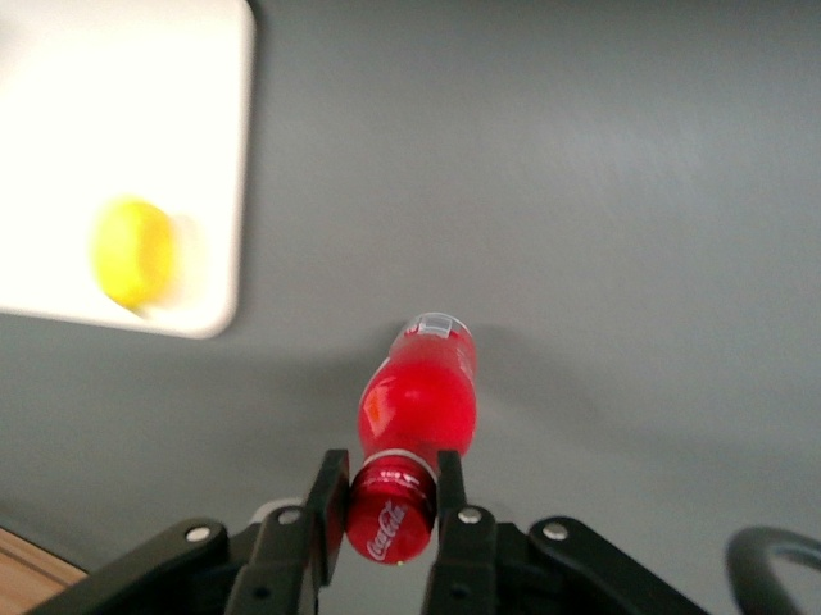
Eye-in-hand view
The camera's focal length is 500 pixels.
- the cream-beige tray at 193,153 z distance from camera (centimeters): 37.3
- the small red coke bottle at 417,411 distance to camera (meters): 0.180
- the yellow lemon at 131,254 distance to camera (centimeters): 33.8
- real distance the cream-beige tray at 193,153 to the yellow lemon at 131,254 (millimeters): 92
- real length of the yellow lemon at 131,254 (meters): 0.078
